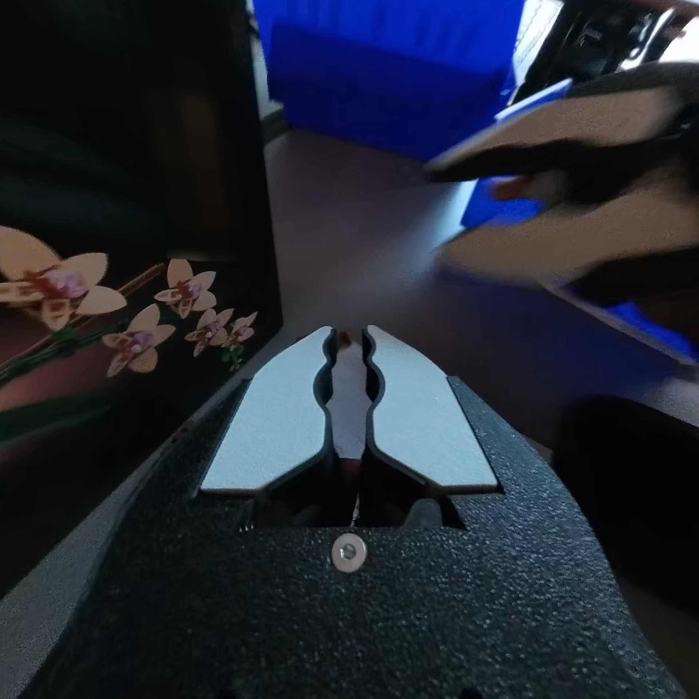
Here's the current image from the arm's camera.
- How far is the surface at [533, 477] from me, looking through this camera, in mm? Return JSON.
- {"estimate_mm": 65}
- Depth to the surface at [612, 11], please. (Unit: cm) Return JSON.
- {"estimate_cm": 100.9}
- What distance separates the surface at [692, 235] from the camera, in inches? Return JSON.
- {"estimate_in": 4.0}
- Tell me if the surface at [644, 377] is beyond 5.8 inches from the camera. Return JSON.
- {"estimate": true}
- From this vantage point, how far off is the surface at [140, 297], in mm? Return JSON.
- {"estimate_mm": 116}
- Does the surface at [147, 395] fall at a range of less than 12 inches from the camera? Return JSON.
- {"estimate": true}
